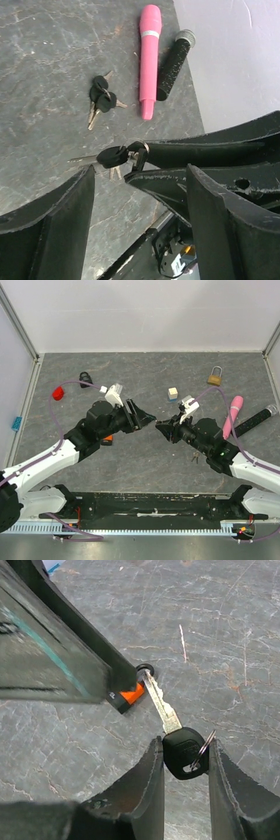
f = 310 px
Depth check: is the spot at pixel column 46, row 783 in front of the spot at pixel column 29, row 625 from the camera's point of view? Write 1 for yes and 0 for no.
0
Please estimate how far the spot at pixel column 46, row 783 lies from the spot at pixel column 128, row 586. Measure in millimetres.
about 335 millimetres
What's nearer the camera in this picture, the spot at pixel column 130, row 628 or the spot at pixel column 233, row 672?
the spot at pixel column 233, row 672
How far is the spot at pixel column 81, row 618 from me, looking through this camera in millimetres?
about 170 millimetres
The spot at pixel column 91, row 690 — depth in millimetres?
about 112 millimetres
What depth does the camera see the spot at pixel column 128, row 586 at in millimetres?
about 531 millimetres
